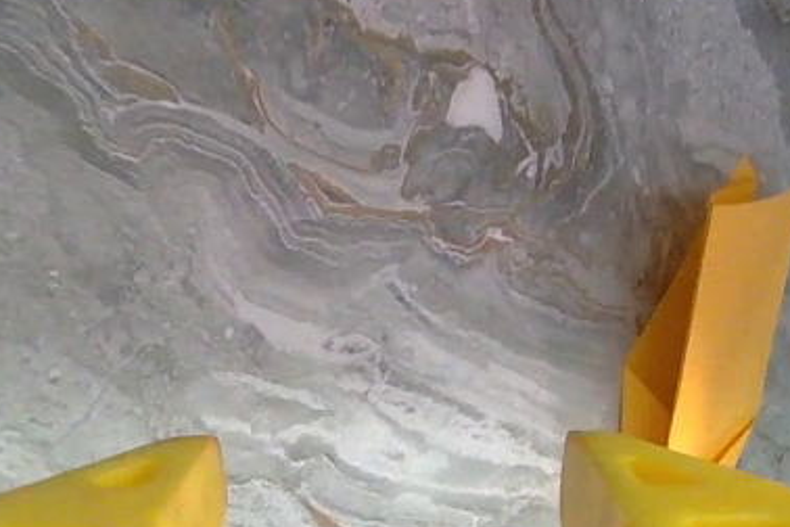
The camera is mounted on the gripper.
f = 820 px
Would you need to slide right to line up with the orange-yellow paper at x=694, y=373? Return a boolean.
true

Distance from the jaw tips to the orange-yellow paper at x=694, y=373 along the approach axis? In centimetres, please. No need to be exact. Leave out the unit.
15

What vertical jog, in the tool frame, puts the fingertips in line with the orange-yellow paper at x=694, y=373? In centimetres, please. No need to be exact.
11 down

